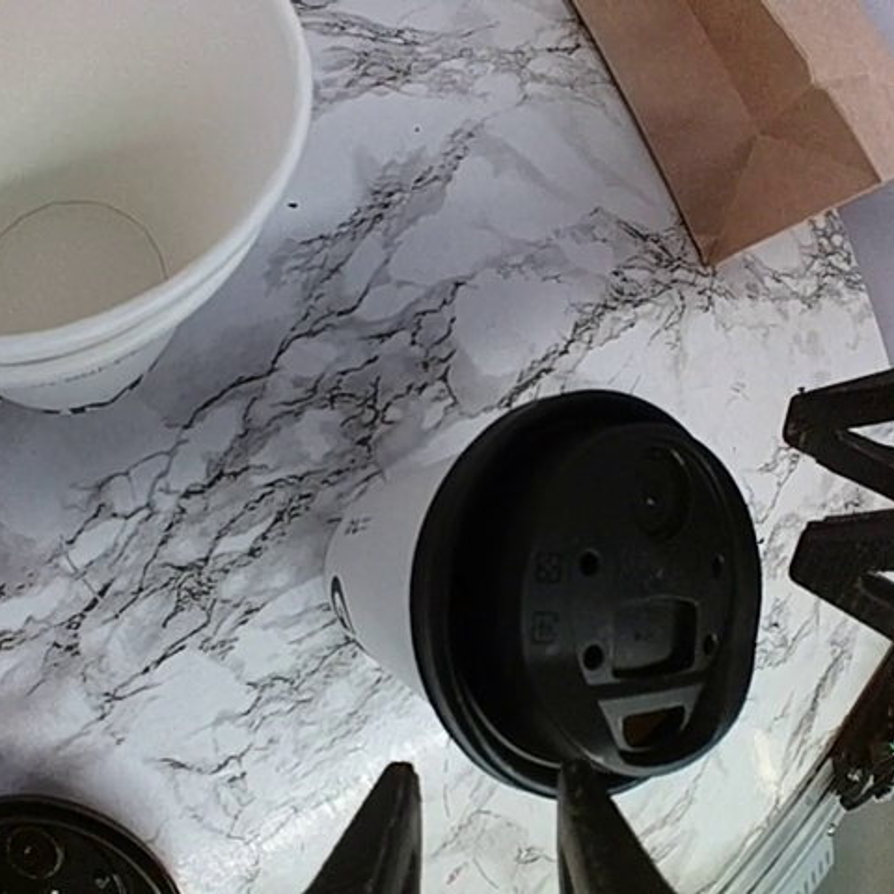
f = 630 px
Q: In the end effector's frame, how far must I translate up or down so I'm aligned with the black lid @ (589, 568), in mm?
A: For the arm to point straight at the black lid @ (589, 568), its up/down shift in gripper coordinates is 22 millimeters up.
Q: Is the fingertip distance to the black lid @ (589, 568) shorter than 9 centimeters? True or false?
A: True.
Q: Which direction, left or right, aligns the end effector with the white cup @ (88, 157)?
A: Hmm, left.
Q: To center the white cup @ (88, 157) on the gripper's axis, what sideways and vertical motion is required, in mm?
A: In the end effector's frame, pointing the fingers straight at the white cup @ (88, 157) calls for a shift of 106 millimeters to the left and 105 millimeters up.
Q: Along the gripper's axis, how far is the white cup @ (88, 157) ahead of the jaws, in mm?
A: I'd say 90 millimeters.
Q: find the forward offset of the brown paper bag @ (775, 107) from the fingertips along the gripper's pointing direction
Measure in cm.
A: 25.2 centimeters forward.
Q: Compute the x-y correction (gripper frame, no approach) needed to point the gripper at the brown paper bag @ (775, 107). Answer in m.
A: Move the gripper 0.148 meters to the right and 0.141 meters up.
